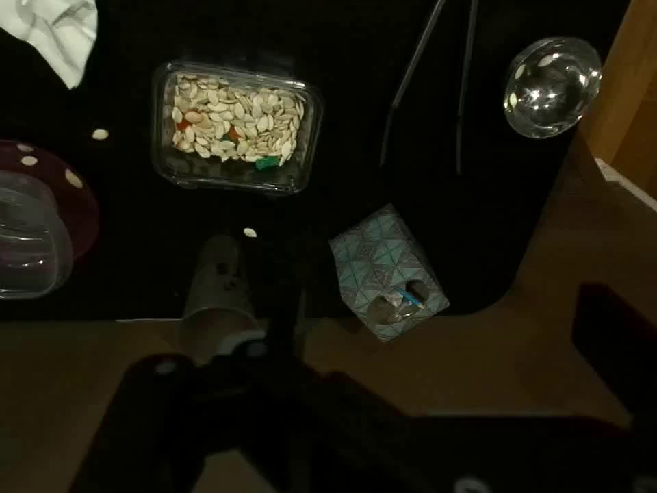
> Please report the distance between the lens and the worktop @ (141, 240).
27.9 in.
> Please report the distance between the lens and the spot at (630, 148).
59.4 in.
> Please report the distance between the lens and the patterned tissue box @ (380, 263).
26.1 in.
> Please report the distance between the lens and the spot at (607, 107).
56.1 in.
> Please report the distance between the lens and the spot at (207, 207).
27.3 in.
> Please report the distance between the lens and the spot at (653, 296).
32.6 in.
